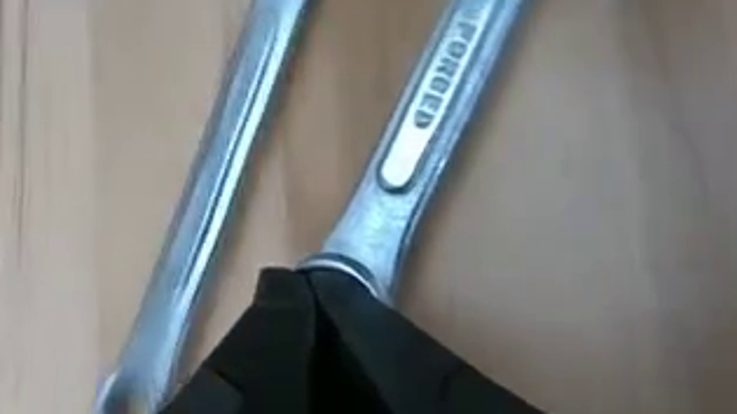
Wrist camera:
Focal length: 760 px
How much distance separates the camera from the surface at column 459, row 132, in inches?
4.4
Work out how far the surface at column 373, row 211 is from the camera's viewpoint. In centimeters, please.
11.5
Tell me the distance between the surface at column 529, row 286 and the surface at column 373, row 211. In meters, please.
0.024
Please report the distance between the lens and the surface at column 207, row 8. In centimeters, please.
13.4
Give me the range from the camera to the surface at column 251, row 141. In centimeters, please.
12.6
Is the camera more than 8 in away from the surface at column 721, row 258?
No
